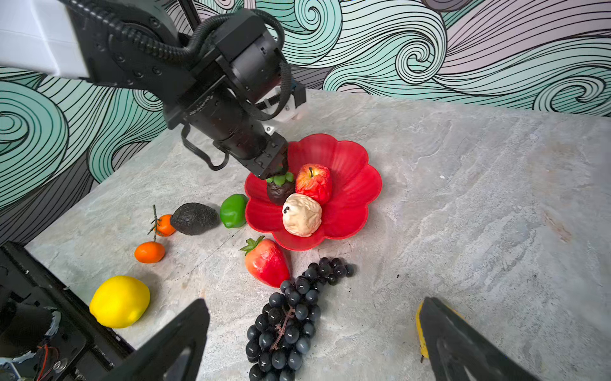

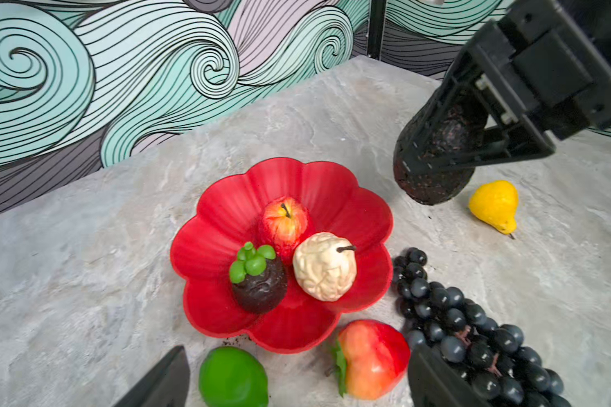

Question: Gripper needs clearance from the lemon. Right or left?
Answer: left

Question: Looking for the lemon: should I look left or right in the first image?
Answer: left

